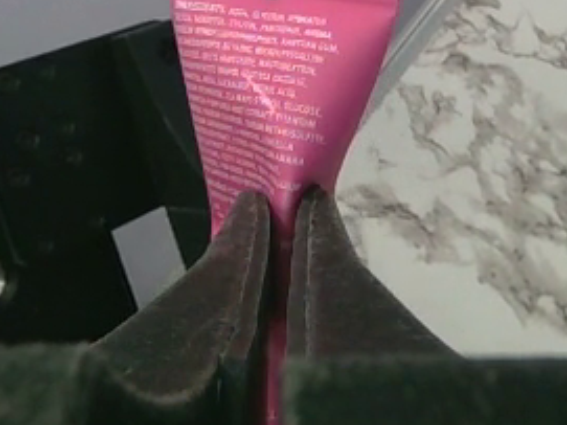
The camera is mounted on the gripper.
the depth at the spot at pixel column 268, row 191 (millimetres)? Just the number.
143

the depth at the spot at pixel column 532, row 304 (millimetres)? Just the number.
498

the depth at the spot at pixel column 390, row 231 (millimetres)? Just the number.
601

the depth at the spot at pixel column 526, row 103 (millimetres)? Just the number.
550

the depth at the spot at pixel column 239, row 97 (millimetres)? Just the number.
142

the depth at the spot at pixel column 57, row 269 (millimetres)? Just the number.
215

